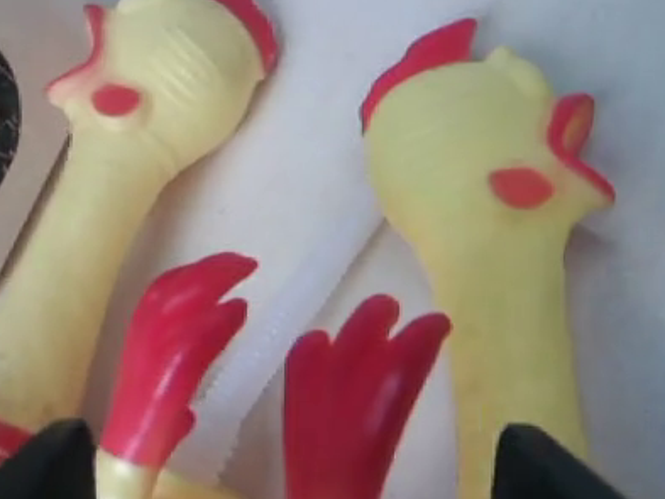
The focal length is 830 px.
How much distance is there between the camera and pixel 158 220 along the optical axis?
0.873 feet

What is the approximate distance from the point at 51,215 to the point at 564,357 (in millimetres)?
140

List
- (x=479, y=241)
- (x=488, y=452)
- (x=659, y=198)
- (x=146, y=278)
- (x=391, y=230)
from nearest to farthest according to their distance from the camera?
(x=488, y=452) → (x=479, y=241) → (x=659, y=198) → (x=391, y=230) → (x=146, y=278)

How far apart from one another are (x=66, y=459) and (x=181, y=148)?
0.152m

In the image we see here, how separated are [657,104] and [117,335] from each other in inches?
6.57

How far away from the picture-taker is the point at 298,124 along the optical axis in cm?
26.2

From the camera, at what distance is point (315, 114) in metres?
0.261

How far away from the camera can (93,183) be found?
0.231 meters

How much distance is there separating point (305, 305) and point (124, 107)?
0.076m

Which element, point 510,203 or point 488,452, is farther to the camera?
point 510,203

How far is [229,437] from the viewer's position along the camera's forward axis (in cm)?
23.1

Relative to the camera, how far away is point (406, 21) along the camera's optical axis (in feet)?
0.858

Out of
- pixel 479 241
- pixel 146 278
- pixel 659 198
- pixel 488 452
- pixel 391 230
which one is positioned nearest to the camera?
pixel 488 452

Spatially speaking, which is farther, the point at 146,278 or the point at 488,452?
the point at 146,278

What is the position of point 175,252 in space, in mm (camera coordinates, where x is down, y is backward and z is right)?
(1, -260, -50)

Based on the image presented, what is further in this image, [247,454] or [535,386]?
[247,454]

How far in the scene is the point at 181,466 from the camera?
230 mm

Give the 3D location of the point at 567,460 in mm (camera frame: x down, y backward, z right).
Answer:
(26, -106, 29)

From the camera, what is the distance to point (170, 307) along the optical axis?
155 mm

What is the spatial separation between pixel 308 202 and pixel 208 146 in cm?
3.5

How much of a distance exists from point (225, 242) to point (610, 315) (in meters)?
0.112

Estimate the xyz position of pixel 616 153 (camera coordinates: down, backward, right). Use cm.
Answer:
(-2.5, -22.3, 7.4)

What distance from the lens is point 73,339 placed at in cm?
22.3
